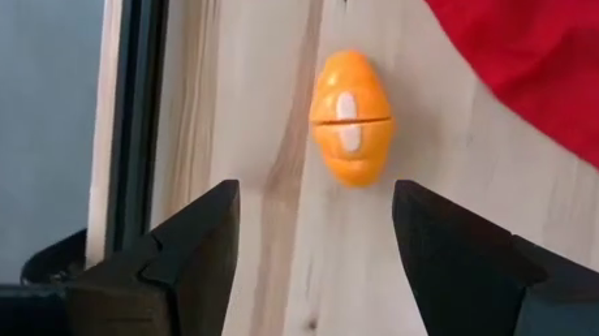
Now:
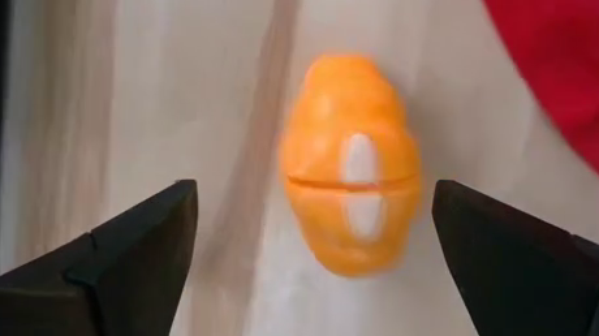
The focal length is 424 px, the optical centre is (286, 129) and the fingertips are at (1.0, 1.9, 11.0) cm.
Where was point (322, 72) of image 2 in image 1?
[332, 62]
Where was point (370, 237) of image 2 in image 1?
[357, 151]
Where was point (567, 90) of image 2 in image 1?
[494, 65]
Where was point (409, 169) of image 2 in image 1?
[379, 113]
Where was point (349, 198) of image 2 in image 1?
[341, 129]
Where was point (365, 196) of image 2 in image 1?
[351, 126]
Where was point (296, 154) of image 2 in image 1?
[315, 108]
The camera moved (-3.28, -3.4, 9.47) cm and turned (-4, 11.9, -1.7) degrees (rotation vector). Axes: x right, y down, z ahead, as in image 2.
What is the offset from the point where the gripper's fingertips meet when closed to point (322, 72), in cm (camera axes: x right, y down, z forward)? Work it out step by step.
Same point in image 1: (332, 62)
Lens distortion: small
Without the rotation = (332, 62) rotated by (4, -11.9, 1.7) degrees = (246, 31)
Parallax in x = 246 - 322 = -76 px
Pixels from centre = 246 - 286 = -40 px
Depth = (focal length * move right - pixels from centre * move ahead) / parallax = (424 * (-3.28) - (-40) * 9.47) / (-76) = (-1390.72 - (-378.8)) / (-76) = -1011.92 / (-76) = 13.3 cm
Right of the camera = (x - centre x) * depth / focal length = (322 - 286) * 13.3 / 424 = 1.1 cm
Down from the camera = (y - centre y) * depth / focal length = (72 - 129) * 13.3 / 424 = -1.8 cm
From the fingertips = (right, down, depth) - fingertips = (1.1, -1.8, 13.3) - (1.0, 1.9, 11.0) = (0.1, -3.7, 2.3) cm
Between the fingers? no
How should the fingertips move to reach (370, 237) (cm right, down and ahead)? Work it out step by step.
Same point in image 1: (357, 151)
Lens distortion: small
Without the rotation = (357, 151) rotated by (4, -11.9, 1.7) degrees = (268, 122)
Parallax in y = 122 - 237 = -115 px
Pixels from centre = 122 - 129 = -7 px
Depth = (focal length * move down - pixels from centre * move ahead) / parallax = (424 * (-3.4) - (-7) * 9.47) / (-115) = (-1441.6 - (-66.29)) / (-115) = -1375.31 / (-115) = 12.0 cm
Right of the camera = (x - centre x) * depth / focal length = (370 - 286) * 12.0 / 424 = 2.4 cm
Down from the camera = (y - centre y) * depth / focal length = (237 - 129) * 12.0 / 424 = 3.1 cm
From the fingertips = (right, down, depth) - fingertips = (2.4, 3.1, 12.0) - (1.0, 1.9, 11.0) = (1.4, 1.2, 1.0) cm
Between the fingers? maybe
